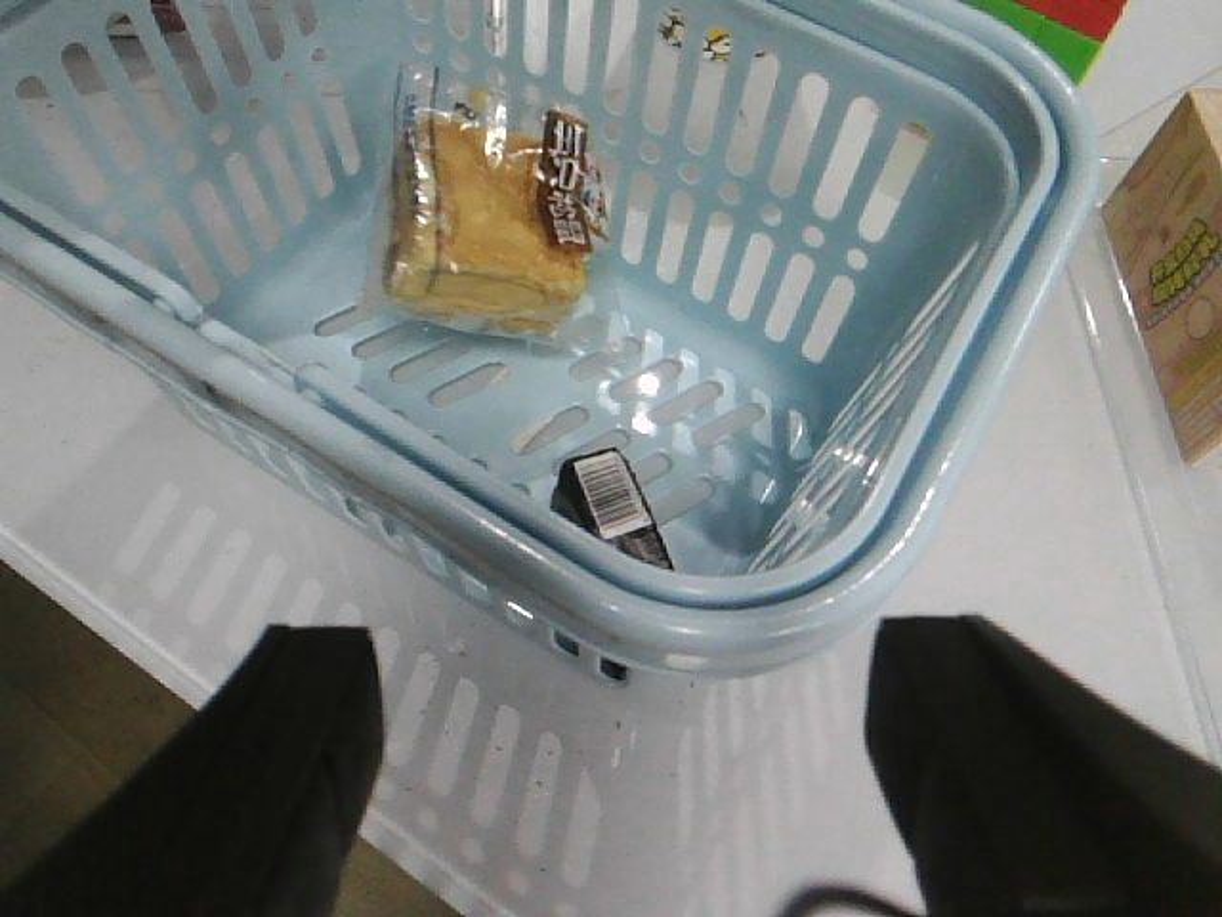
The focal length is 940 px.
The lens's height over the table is 37.7 centimetres.
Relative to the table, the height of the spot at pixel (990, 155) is 16.7 centimetres.
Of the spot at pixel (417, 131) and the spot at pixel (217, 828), the spot at pixel (217, 828) is higher.
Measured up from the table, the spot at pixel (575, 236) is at 6.4 centimetres.
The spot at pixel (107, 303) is 18.6 centimetres above the table.
